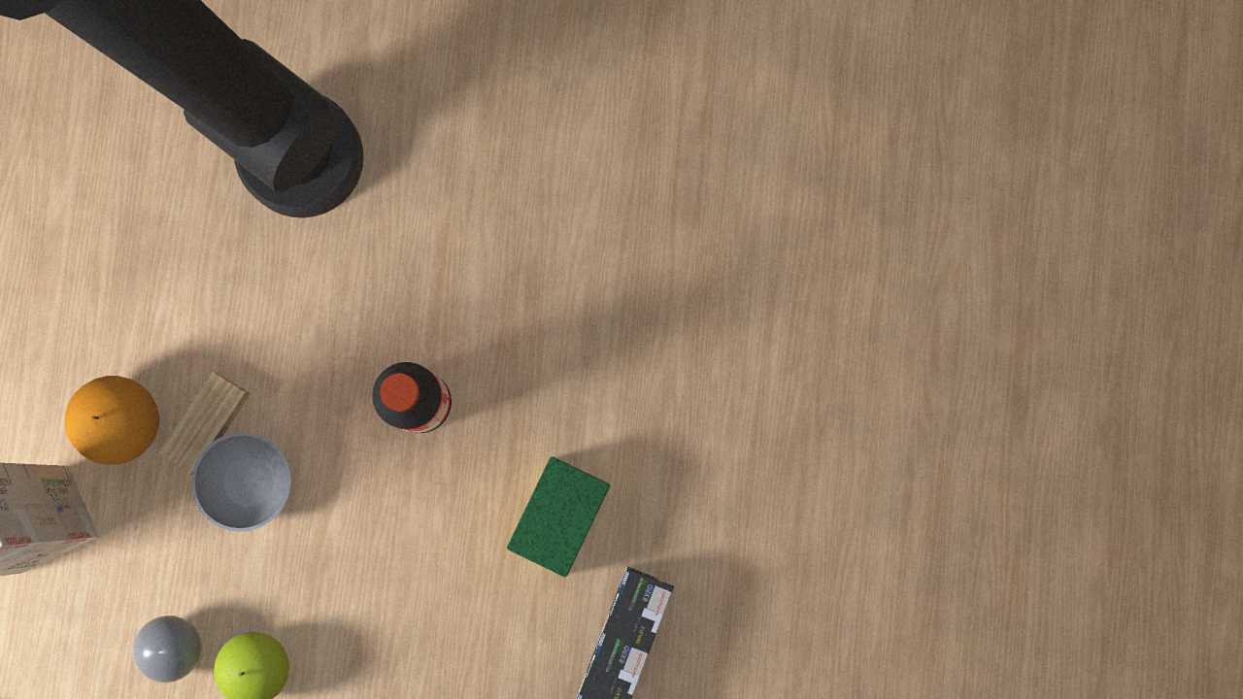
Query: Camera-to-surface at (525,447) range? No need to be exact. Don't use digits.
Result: one hundred twenty-seven centimetres
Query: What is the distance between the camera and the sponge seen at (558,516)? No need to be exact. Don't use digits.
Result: one hundred twenty-two centimetres
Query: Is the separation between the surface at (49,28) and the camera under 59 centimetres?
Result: no
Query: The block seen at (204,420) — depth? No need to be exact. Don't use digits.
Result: one hundred twenty-five centimetres
